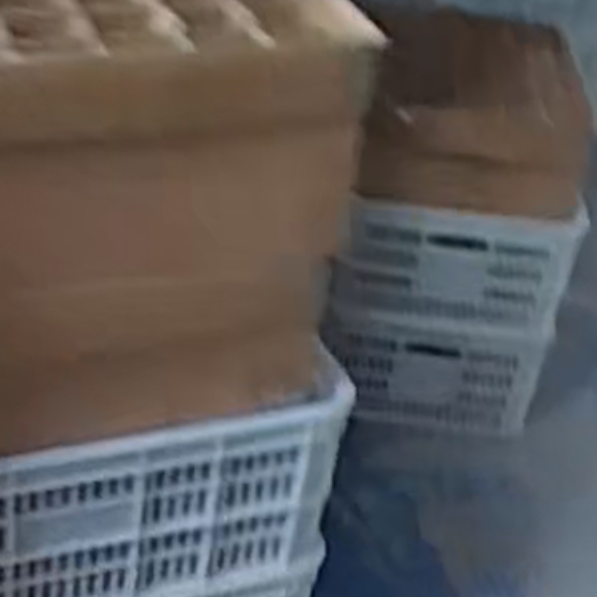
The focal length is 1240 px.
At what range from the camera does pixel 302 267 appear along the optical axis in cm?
116.1

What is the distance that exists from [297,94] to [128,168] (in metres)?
0.16

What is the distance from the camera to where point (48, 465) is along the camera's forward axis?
118.8cm

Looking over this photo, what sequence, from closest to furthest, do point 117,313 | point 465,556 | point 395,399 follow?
point 117,313
point 465,556
point 395,399

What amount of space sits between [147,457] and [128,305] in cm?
20.5

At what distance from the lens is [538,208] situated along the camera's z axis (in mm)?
2172

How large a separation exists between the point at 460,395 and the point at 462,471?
0.15m

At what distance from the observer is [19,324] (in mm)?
1085

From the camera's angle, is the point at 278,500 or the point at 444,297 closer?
the point at 278,500

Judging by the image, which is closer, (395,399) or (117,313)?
(117,313)

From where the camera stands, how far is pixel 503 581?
215.8cm

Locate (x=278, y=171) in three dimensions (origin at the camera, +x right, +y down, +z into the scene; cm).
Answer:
(-1.8, -11.1, 109.8)

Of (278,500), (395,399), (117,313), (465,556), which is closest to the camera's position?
(117,313)

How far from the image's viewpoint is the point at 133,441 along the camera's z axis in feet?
3.98

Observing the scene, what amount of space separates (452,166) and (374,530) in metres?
0.65

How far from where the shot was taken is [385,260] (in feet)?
7.55

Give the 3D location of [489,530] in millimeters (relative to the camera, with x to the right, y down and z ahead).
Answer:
(338, 414, 2239)

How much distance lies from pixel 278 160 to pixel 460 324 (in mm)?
1305

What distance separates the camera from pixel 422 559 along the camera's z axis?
2179 millimetres

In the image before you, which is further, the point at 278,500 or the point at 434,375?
the point at 434,375

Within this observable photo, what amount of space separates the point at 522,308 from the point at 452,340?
5.85 inches

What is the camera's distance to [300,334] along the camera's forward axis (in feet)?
4.02

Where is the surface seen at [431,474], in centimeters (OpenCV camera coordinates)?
(24.6, 32.7, 232.6)
